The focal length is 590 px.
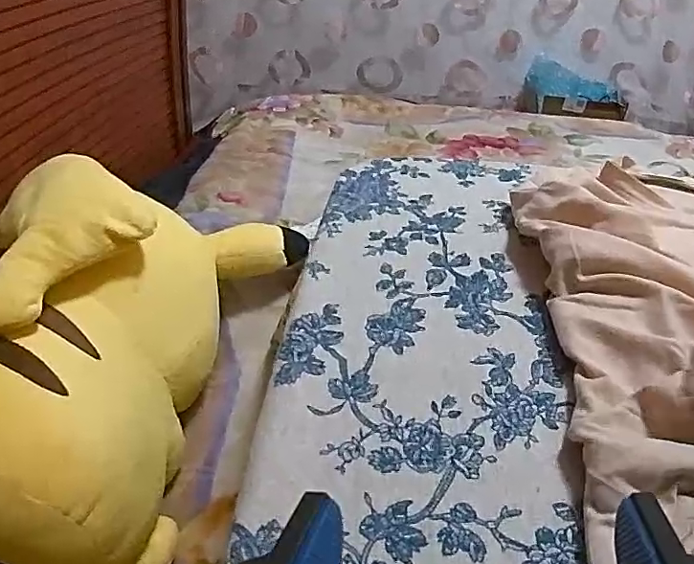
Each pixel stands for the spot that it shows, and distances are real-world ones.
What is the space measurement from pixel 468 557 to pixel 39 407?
309 millimetres

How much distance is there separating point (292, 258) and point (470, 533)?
54.3cm

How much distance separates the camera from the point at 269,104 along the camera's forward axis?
1349mm

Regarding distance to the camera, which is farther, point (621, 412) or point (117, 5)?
point (117, 5)

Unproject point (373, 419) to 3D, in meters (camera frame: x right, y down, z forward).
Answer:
(0.009, 0.047, 0.199)

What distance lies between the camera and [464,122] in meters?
1.374

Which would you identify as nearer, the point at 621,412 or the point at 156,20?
the point at 621,412

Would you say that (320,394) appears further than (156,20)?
No

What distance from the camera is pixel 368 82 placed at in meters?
2.061

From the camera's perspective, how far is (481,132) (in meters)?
1.316

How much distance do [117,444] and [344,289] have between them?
0.744 ft

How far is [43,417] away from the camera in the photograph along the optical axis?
1.130 feet

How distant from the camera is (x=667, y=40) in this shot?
1.838 m

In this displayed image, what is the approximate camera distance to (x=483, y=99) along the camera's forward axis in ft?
6.763

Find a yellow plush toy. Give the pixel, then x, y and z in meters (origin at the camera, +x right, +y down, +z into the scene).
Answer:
[57,389], at (-0.203, 0.065, 0.369)

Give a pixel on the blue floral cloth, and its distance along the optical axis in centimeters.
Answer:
(421, 389), 21.2 centimeters

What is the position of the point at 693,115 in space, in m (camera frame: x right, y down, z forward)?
(1.302, -0.697, 1.955)

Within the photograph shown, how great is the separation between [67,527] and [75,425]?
2.61 inches

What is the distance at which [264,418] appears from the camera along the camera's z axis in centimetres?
20.2
